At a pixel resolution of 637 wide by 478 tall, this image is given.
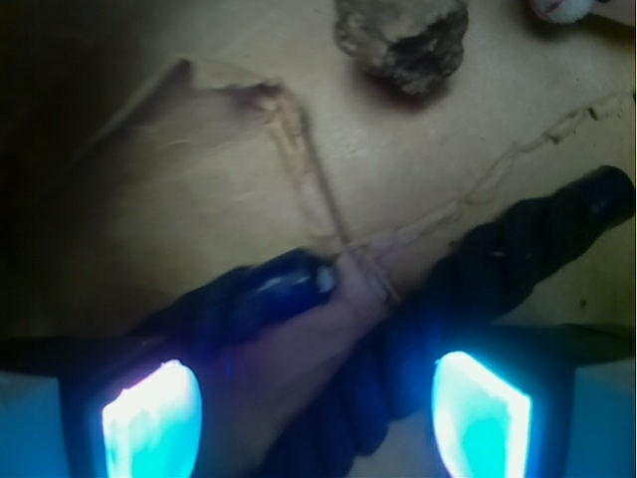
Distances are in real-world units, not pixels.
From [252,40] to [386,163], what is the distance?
0.045 m

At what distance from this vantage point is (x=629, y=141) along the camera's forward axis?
68 millimetres

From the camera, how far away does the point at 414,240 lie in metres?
0.079

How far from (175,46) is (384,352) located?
0.298 feet

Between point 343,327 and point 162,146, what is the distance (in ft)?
0.215

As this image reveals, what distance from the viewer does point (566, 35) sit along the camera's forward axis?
0.223 ft

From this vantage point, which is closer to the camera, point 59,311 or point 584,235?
point 584,235

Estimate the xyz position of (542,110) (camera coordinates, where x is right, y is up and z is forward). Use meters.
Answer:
(0.056, 0.031, 0.071)

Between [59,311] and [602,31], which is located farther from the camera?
[59,311]

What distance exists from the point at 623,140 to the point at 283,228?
84mm

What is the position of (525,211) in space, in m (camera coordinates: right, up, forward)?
(0.050, 0.007, 0.071)

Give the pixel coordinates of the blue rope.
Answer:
(499, 264)

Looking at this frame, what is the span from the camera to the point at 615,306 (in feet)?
0.240

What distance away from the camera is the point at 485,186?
0.075 meters

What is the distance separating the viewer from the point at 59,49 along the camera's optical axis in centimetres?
7.3

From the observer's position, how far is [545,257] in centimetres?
6.9

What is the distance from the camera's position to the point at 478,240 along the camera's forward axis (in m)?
0.073
